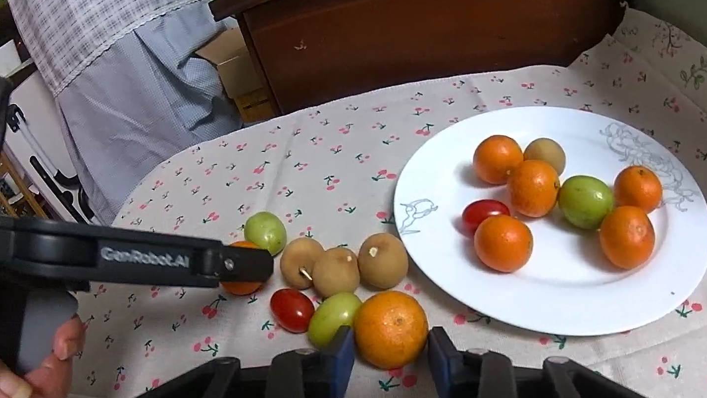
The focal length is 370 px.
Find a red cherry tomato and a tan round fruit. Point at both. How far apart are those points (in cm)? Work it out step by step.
Red cherry tomato: at (291, 308), depth ≈ 18.8 cm
Tan round fruit: at (382, 254), depth ≈ 18.9 cm
Difference across the image ≈ 5.6 cm
Depth difference = 18.9 - 18.8 = 0.1 cm
Distance = sqrt(difference across the image^2 + depth difference^2) = sqrt(5.6^2 + 0.1^2) = 5.6 cm
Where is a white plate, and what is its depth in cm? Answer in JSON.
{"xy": [566, 292], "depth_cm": 16.4}
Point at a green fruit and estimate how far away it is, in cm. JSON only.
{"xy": [585, 200], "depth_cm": 17.7}
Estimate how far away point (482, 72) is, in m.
0.38
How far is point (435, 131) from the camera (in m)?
0.30
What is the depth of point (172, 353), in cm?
19.9
